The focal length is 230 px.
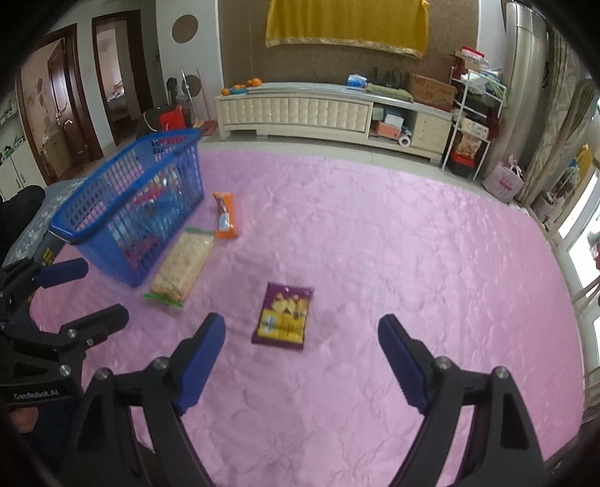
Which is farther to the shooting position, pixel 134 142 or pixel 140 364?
pixel 134 142

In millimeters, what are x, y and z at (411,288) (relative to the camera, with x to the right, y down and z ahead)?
(135, 41, 256)

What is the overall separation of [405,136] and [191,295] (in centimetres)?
155.5

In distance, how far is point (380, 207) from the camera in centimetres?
35.3

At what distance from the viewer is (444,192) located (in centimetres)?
39.6

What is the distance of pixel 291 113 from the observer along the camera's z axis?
4.317 feet

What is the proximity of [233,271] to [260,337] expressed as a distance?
0.305 ft

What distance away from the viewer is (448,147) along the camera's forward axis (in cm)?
122.0

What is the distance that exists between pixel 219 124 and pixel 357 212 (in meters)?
1.593

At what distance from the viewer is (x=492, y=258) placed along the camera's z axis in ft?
0.942

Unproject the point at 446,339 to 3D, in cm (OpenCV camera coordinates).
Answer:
(16.5, 9.6, 21.0)

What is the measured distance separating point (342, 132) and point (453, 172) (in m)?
0.830

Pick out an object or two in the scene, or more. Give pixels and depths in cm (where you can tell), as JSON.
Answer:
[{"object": "orange packet", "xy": [226, 215], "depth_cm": 29.9}, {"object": "purple chip bag", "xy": [283, 317], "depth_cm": 22.3}, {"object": "clear cracker pack", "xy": [182, 268]}, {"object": "blue basket", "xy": [94, 232]}]

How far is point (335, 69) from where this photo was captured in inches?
49.76

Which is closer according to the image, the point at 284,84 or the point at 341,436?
the point at 341,436

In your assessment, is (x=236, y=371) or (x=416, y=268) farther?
(x=416, y=268)

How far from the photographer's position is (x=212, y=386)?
181 millimetres

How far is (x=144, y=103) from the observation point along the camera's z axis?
2126mm
